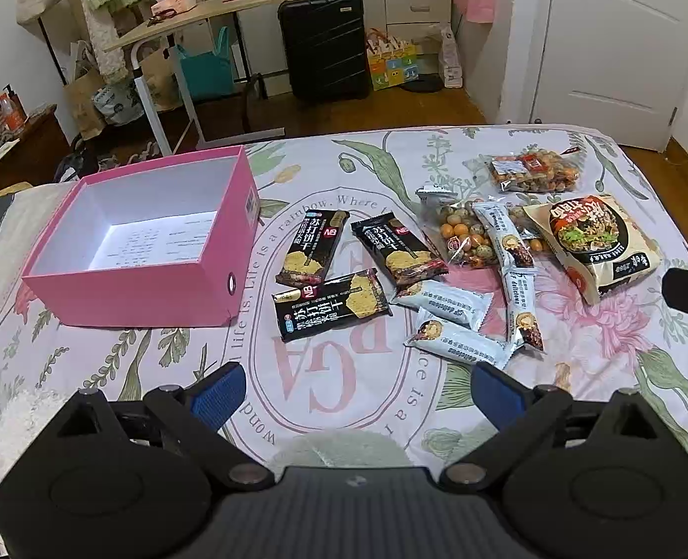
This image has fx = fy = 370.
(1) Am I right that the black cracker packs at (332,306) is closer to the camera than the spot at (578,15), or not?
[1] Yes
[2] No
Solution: [1]
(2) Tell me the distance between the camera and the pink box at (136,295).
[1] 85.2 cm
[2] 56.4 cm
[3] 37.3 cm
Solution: [3]
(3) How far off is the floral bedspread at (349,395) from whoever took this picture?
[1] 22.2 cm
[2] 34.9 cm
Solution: [2]
